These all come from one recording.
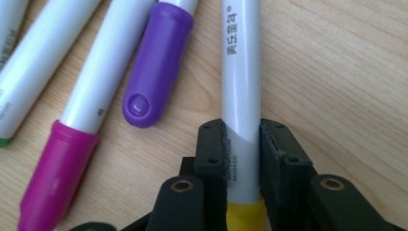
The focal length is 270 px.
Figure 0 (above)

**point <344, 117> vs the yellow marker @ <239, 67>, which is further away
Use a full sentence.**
Of the pair point <344, 117> and the yellow marker @ <239, 67>, the one farther out is point <344, 117>.

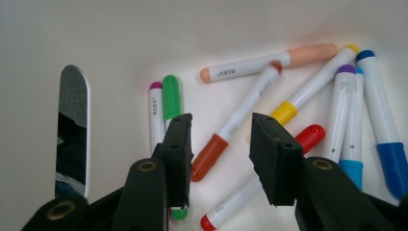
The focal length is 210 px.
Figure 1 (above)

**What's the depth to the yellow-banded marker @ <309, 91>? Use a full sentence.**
The distance from the camera to the yellow-banded marker @ <309, 91> is 19 cm.

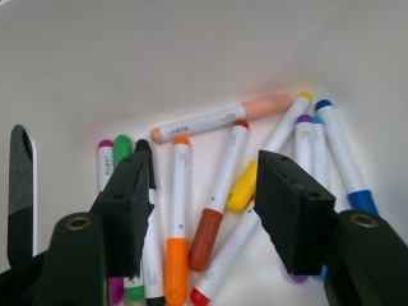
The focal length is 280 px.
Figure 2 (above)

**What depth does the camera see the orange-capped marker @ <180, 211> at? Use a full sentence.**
Looking through the camera, the orange-capped marker @ <180, 211> is about 23 cm away.

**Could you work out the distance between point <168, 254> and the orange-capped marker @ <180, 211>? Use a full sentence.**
The segment joining point <168, 254> and the orange-capped marker @ <180, 211> has a length of 4 cm.

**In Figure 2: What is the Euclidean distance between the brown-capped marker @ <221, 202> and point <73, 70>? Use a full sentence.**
The segment joining the brown-capped marker @ <221, 202> and point <73, 70> has a length of 15 cm.

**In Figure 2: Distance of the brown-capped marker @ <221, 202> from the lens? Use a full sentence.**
Measured from the camera, the brown-capped marker @ <221, 202> is 23 cm away.

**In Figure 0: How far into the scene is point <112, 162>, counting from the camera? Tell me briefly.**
From the lens, point <112, 162> is about 12 cm away.

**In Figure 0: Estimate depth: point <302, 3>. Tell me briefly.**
Point <302, 3> has a depth from the camera of 11 cm.

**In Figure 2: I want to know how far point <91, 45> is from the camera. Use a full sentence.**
The estimated depth of point <91, 45> from the camera is 17 cm.

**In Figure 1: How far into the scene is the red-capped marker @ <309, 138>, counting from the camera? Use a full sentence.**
The camera is separated from the red-capped marker @ <309, 138> by 18 cm.

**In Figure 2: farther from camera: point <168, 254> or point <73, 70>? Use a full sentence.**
Comparing point <168, 254> with point <73, 70>, the object at greater depth is point <168, 254>.

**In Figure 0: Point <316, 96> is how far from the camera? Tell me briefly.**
The photo places point <316, 96> at a depth of 11 cm.

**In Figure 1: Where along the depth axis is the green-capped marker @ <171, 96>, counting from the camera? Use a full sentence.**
The green-capped marker @ <171, 96> appears at a camera distance of 20 cm.

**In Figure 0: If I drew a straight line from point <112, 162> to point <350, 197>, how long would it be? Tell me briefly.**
The distance from point <112, 162> to point <350, 197> is 9 cm.

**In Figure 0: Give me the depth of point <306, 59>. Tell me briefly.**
Point <306, 59> is at a depth of 11 cm.

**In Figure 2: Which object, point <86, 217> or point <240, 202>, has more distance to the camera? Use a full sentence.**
Between point <86, 217> and point <240, 202>, the more distant from the lens is point <240, 202>.

